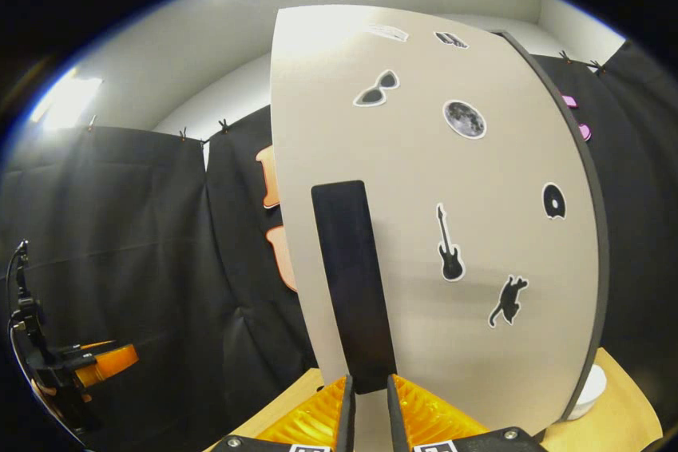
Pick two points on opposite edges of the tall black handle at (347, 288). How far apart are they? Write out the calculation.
Real size ≈ 2.6 cm
Opposite edges: (330, 292), (381, 282)
Size in pixels = √((381 − 330)² + (292 − 282)²) = 52 px
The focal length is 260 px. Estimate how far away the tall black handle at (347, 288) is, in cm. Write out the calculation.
Depth = focal length × real size ÷ size in pixels = 260 × 2.6 ÷ 52 = 13.0 cm
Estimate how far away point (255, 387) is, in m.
0.534
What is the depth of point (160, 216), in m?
0.462
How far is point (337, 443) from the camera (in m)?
0.068
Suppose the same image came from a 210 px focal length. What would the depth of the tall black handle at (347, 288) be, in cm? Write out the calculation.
Depth = focal length × real size ÷ size in pixels = 210 × 2.6 ÷ 52 = 10.5 cm
